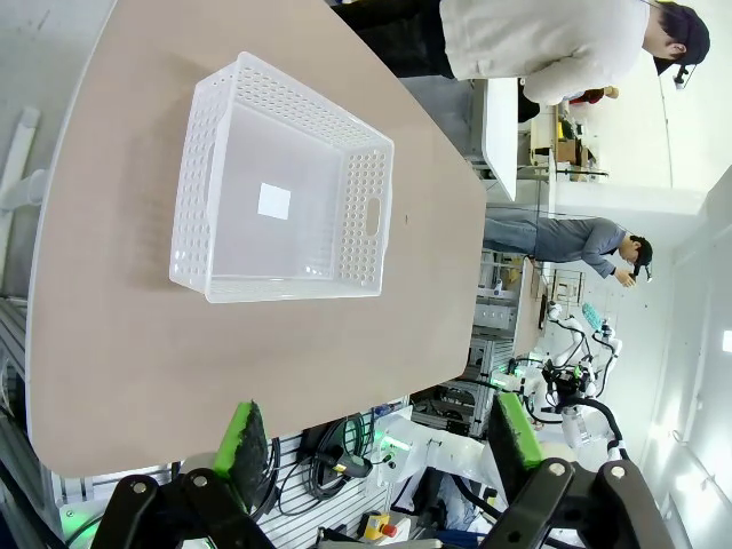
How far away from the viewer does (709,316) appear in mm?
2952

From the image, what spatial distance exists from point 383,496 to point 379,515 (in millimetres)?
65

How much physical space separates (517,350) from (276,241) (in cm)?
240.3

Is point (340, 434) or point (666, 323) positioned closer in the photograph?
point (340, 434)

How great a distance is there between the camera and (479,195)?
1183 millimetres

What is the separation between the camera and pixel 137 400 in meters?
0.326

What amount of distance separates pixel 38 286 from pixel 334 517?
2.937ft

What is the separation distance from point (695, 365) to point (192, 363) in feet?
14.603

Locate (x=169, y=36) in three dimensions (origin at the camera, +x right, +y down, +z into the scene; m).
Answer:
(-0.182, -0.227, 0.308)

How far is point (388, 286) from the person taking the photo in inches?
28.41

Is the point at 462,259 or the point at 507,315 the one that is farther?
the point at 507,315

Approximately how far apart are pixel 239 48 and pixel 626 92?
4.875 m

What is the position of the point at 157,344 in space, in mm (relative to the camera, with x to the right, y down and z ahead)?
(-190, 59, 343)

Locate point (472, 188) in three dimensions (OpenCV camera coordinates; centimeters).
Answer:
(30.1, -25.9, 111.7)

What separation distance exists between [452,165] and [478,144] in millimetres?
384

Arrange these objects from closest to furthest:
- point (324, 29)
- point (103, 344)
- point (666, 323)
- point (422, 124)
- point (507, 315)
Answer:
point (103, 344)
point (324, 29)
point (422, 124)
point (507, 315)
point (666, 323)

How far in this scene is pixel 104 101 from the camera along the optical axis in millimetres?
270

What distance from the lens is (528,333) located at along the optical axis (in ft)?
9.257

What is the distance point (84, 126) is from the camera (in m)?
0.258

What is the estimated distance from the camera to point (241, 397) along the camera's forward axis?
1.449ft

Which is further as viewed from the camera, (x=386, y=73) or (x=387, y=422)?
(x=387, y=422)

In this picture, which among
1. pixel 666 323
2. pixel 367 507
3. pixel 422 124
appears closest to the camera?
pixel 422 124

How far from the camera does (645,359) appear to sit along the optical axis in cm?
405.6
